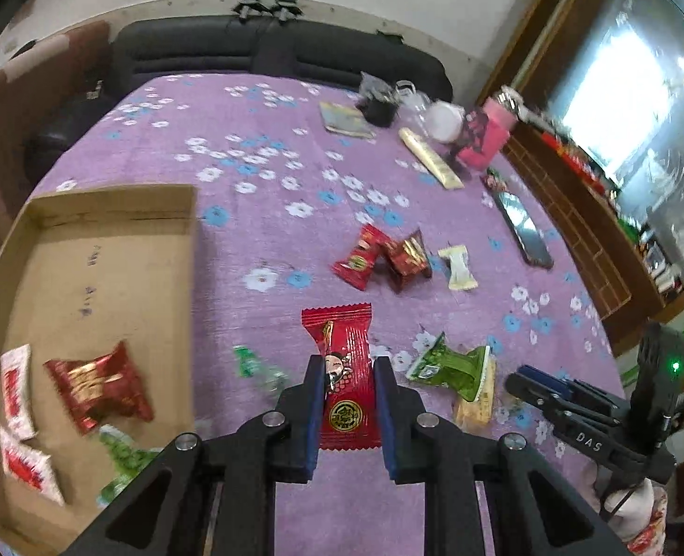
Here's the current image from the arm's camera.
From where the picture was taken, the surface at (x=576, y=222) is about 792 mm away.
Depth comparison of the surface at (x=248, y=83) and the surface at (x=328, y=365): the farther is the surface at (x=248, y=83).
As far as I can tell, the surface at (x=485, y=417) is 198 mm from the camera.
